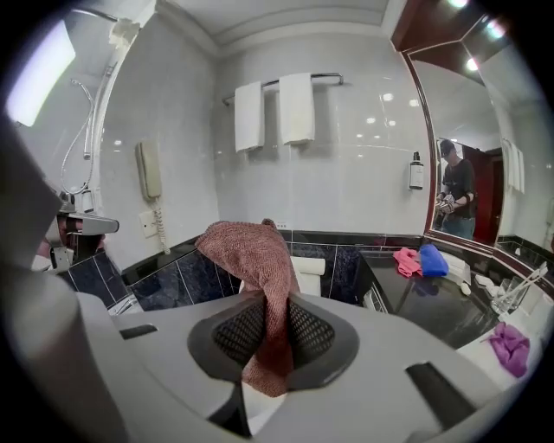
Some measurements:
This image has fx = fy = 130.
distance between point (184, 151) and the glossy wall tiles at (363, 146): 812 mm
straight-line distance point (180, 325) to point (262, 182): 642 mm
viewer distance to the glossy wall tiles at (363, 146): 457 mm
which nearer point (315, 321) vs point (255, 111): Point (315, 321)
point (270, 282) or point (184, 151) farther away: Point (184, 151)
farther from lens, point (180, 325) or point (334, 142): Point (334, 142)
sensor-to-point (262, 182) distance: 629 mm
